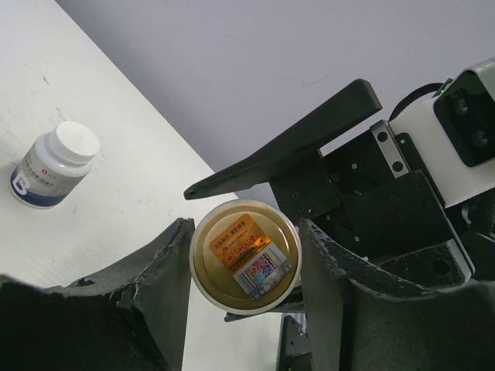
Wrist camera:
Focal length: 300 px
How far should I advance the hand so its fingertips are level with the bottle at column 56, row 164?
A. 3 in B. 4 in C. 6 in
-> B
How far should I advance the hand so its fingertips are level with the white cap?
A. 5 in B. 2 in C. 3 in
-> A
How far across, left or right, is the bottle at column 56, row 164 from the jaws?
A. right by 7 in B. left by 7 in
-> B
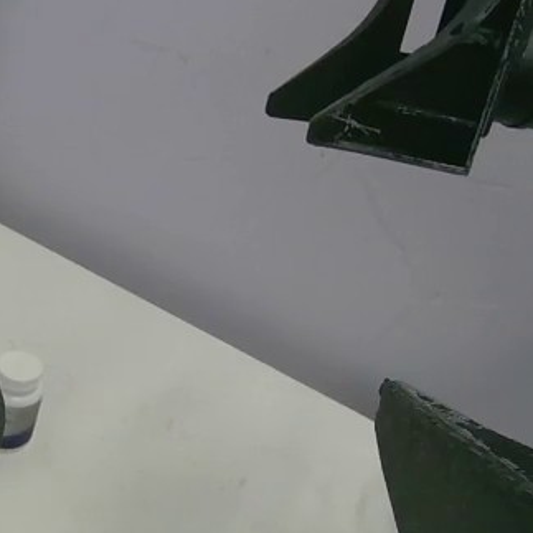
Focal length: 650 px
How far should I advance the hand so its fingertips are level with the white cap?
A. 9 in B. 5 in C. 17 in
-> A
How far across, left or right, is the white cap from the jaws?
A. left by 6 in B. right by 6 in
-> A
